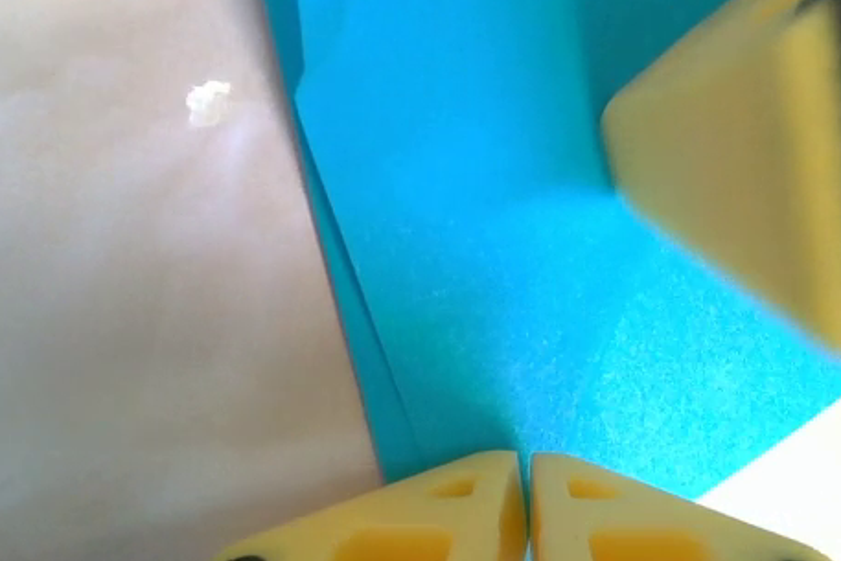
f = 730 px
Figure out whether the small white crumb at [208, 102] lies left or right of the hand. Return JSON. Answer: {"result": "left"}
